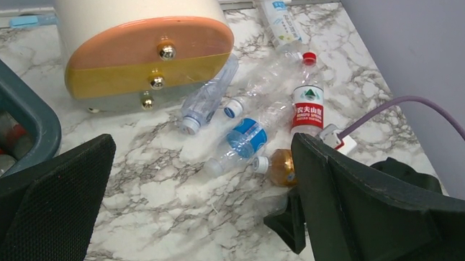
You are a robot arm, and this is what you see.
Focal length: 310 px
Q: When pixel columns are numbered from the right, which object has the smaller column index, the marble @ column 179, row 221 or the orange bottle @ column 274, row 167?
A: the orange bottle
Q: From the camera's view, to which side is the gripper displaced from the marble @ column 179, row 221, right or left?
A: right
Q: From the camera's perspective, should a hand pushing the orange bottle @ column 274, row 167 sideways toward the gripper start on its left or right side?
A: right
